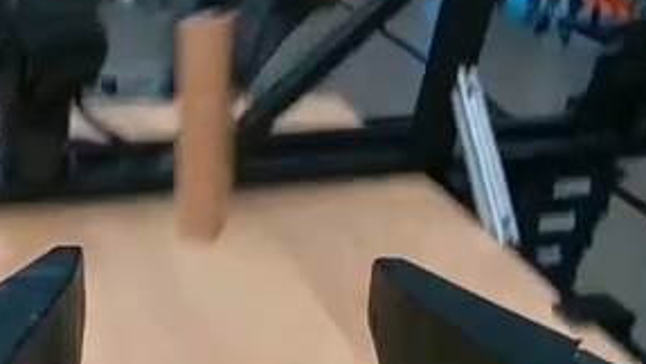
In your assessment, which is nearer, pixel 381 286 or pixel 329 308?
pixel 381 286

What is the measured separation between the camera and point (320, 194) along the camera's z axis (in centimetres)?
64.9

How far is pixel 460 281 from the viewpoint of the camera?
57.8cm

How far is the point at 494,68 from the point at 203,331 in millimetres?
3008

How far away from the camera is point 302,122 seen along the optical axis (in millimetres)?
747

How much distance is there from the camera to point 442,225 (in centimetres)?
64.3

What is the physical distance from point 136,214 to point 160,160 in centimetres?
5.7

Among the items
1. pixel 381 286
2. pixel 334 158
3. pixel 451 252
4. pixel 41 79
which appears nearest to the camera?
pixel 381 286

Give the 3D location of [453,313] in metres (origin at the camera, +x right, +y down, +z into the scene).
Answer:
(0.015, 0.015, 0.089)

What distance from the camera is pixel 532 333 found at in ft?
0.28

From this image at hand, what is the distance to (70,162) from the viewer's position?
0.56 meters

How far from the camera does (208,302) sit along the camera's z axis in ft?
1.62

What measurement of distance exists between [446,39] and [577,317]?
0.823 ft

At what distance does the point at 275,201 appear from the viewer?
0.63 meters

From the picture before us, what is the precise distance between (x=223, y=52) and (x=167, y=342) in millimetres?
263

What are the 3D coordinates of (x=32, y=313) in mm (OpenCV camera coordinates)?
(-32, 15, 77)

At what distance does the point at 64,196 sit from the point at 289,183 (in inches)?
7.92

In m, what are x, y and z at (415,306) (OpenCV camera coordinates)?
(0.011, 0.015, 0.095)

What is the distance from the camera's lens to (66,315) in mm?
84

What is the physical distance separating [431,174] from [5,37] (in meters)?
0.41

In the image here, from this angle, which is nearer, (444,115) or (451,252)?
(451,252)

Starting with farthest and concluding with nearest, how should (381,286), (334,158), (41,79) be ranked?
(334,158) > (41,79) > (381,286)

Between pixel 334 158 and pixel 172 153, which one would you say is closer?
pixel 172 153
